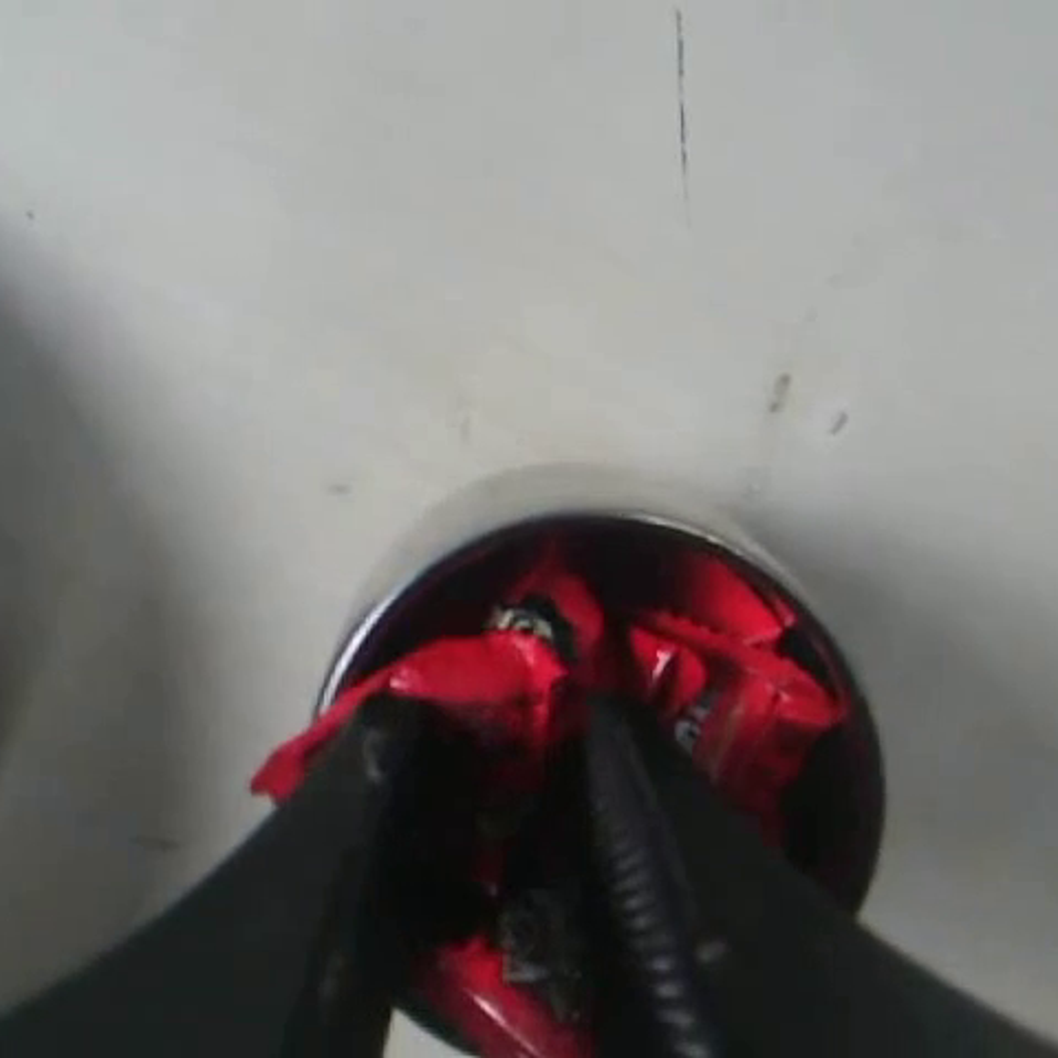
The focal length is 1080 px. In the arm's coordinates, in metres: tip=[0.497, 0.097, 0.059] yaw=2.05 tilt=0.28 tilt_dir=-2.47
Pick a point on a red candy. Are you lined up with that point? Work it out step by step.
Red candy: pixel (483, 673)
Going straight down, the gripper lands at: (506, 771)
Offset right in the picture: about -0.002 m
Offset up in the picture: about 0.011 m
Picture right, in the arm's axes = (cos(yaw), sin(yaw)) = (cos(2.05), sin(2.05)) = (-0.461, 0.887)
Picture up, in the arm's axes = (-sin(yaw), cos(yaw)) = (-0.887, -0.461)
Move = offset right * picture right + offset up * picture up = -0.002 * (-0.461, 0.887) + 0.011 * (-0.887, -0.461) = (-0.009, -0.007) m
New position = tip + move = (0.497, 0.097) + (-0.009, -0.007) = (0.488, 0.090) m
Distance to move = sqrt((-0.009)^2 + (-0.007)^2) = 0.011 m
Lined up (within 0.02 m)? 0.011 < 0.02, so yes
